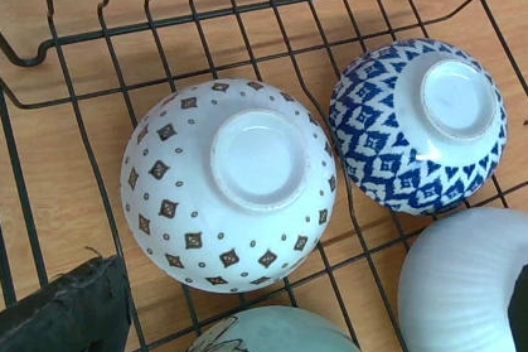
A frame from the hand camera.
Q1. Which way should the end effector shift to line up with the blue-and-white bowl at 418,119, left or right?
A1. Right

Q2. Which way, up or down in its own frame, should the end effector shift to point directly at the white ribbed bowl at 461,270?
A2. Down

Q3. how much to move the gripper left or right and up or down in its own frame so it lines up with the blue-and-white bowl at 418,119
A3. Right: 54 mm, then down: 51 mm

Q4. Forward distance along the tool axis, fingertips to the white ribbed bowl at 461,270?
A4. 126 mm

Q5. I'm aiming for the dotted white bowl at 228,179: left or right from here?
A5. Left

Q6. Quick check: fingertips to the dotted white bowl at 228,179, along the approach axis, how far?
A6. 114 mm

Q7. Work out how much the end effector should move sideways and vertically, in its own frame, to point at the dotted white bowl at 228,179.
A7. Left: 42 mm, then down: 52 mm

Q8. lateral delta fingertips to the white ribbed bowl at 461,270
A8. Right: 74 mm

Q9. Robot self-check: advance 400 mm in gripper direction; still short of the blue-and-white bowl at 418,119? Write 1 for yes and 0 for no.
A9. 0

